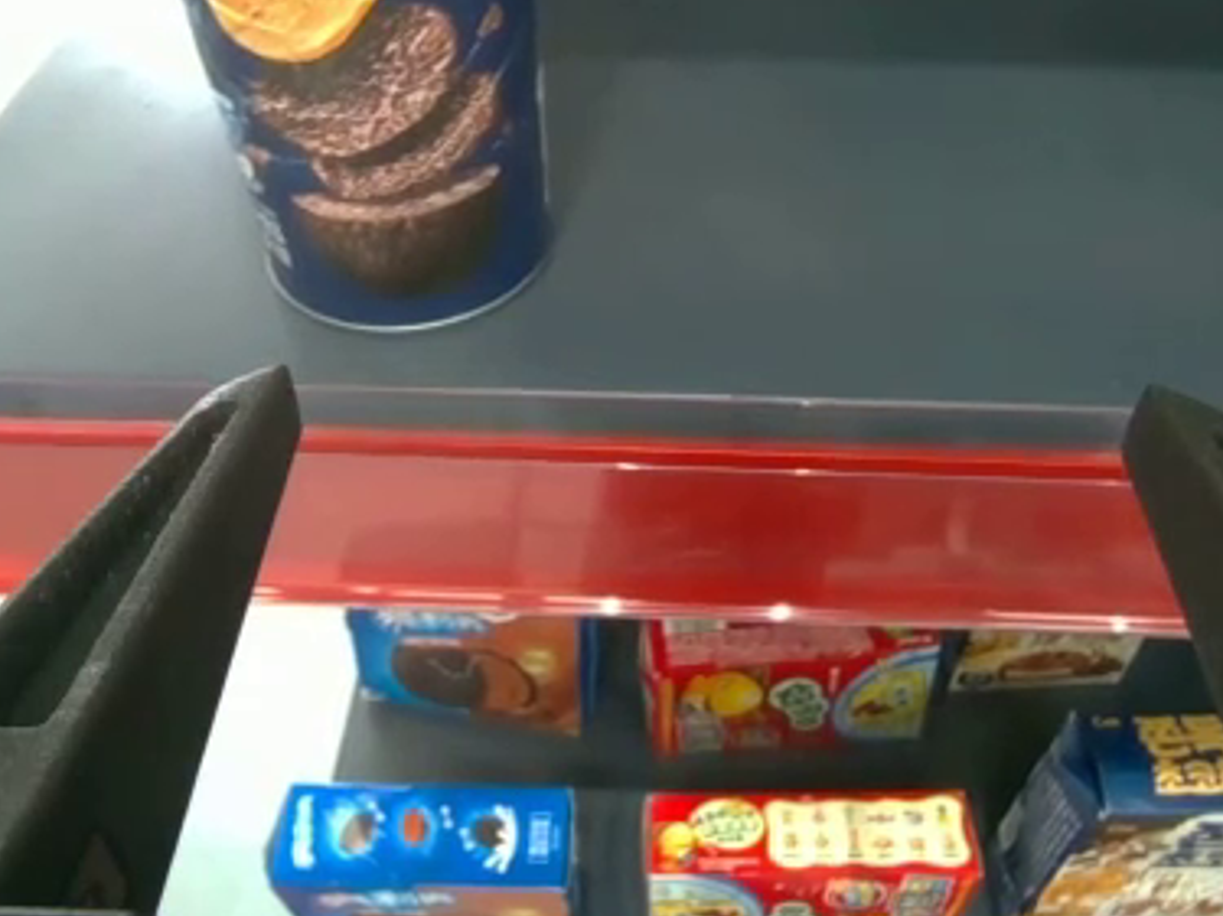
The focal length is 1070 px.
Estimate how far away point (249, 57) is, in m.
0.19
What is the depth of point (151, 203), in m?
0.26
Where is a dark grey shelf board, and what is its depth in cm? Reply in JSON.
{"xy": [1028, 141], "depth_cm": 27.4}
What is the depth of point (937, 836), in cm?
47.2
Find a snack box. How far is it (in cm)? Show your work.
Location: (803, 868)
Edges: (650, 868), (980, 864)
Size in the image = √((980 − 650)² + (868 − 864)²) = 330 px
Actual size ≈ 14.4 cm
Depth = focal length × actual size / size in the image = 1070 × 14.4 / 330 = 46.7 cm
